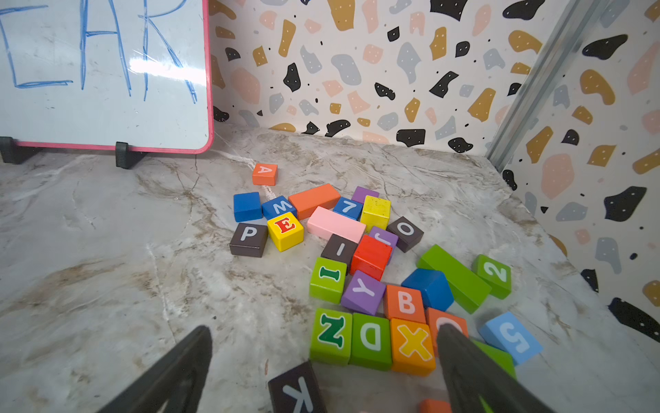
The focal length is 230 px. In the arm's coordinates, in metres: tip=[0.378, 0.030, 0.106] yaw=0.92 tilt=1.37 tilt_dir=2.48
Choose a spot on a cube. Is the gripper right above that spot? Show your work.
Cube: at (333, 323)
Where the gripper would land: (317, 398)
Offset right in the image ~ 0.010 m
Offset up in the image ~ 0.041 m
Image right, in the arm's axes = (cos(yaw), sin(yaw)) = (cos(0.92), sin(0.92)) = (0.606, 0.796)
Image up, in the arm's axes = (-sin(yaw), cos(yaw)) = (-0.796, 0.606)
Move = offset right * image right + offset up * image up = 0.010 * (0.606, 0.796) + 0.041 * (-0.796, 0.606) = (-0.027, 0.033) m
New position = tip + move = (0.378, 0.030) + (-0.027, 0.033) = (0.351, 0.063) m
Distance to move = sqrt((-0.027)**2 + 0.033**2) = 0.043 m
Lined up (within 0.02 m)? 0.043 >= 0.02, so no
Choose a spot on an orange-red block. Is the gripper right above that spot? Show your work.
Orange-red block: at (324, 197)
Where the gripper would land: (317, 398)
Offset right in the image ~ 0.001 m
Offset up in the image ~ 0.187 m
Image right, in the arm's axes = (cos(yaw), sin(yaw)) = (cos(0.92), sin(0.92)) = (0.606, 0.796)
Image up, in the arm's axes = (-sin(yaw), cos(yaw)) = (-0.796, 0.606)
Move = offset right * image right + offset up * image up = 0.001 * (0.606, 0.796) + 0.187 * (-0.796, 0.606) = (-0.148, 0.114) m
New position = tip + move = (0.378, 0.030) + (-0.148, 0.114) = (0.230, 0.144) m
Distance to move = sqrt((-0.148)**2 + 0.114**2) = 0.187 m
Lined up (within 0.02 m)? 0.187 >= 0.02, so no
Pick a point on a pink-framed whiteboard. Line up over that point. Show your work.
Pink-framed whiteboard: at (106, 66)
Where the gripper would land: (317, 398)
Offset right in the image ~ -0.286 m
Offset up in the image ~ 0.288 m
Image right, in the arm's axes = (cos(yaw), sin(yaw)) = (cos(0.92), sin(0.92)) = (0.606, 0.796)
Image up, in the arm's axes = (-sin(yaw), cos(yaw)) = (-0.796, 0.606)
Move = offset right * image right + offset up * image up = -0.286 * (0.606, 0.796) + 0.288 * (-0.796, 0.606) = (-0.403, -0.053) m
New position = tip + move = (0.378, 0.030) + (-0.403, -0.053) = (-0.025, -0.023) m
Distance to move = sqrt((-0.403)**2 + (-0.053)**2) = 0.406 m
Lined up already (within 0.02 m)? 0.406 >= 0.02, so no
